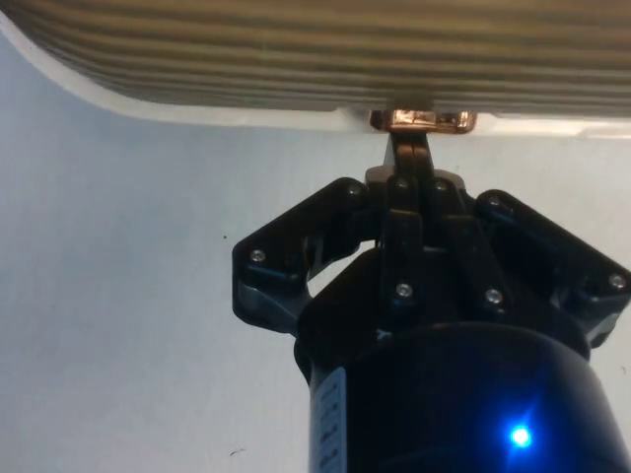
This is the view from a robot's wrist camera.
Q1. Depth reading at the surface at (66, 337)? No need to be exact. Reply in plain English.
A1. Maybe 486 mm.

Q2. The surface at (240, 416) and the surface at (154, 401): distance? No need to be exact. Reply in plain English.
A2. I'd say 75 mm.

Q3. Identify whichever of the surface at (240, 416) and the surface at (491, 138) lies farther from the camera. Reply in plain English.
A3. the surface at (240, 416)

